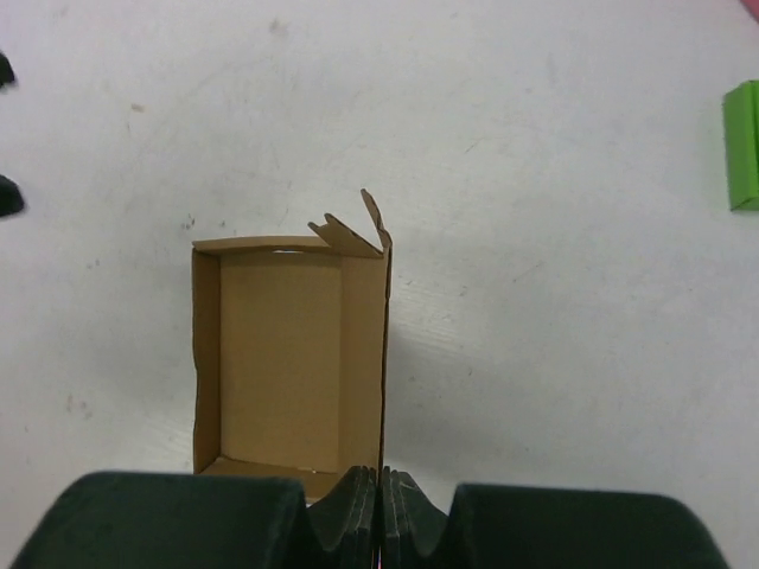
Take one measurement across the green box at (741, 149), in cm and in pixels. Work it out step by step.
True span: about 8.2 cm
Endpoints: (741, 85), (741, 209)
Span in the image = 209 - 85 = 124 px
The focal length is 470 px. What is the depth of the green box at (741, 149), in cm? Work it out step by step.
Distance = focal length * true span / span in the image = 470 * 8.2 / 124 = 31.1 cm
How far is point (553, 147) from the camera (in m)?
0.32
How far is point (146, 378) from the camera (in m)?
0.32
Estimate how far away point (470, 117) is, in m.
0.33
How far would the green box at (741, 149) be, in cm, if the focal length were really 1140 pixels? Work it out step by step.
Distance = focal length * true span / span in the image = 1140 * 8.2 / 124 = 75.4 cm
